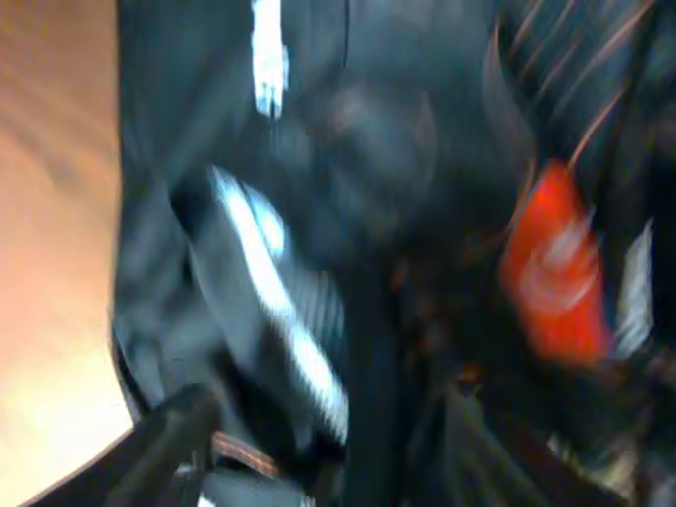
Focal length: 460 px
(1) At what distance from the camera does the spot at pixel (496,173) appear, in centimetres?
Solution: around 14.5 centimetres
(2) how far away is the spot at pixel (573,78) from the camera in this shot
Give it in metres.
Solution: around 0.135 metres
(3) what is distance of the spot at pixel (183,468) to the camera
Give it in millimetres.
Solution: around 82 millimetres
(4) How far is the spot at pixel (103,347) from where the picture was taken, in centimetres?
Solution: around 19.2 centimetres
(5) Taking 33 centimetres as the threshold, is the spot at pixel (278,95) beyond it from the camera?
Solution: no
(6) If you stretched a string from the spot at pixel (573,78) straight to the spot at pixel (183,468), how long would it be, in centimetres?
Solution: around 14.3 centimetres
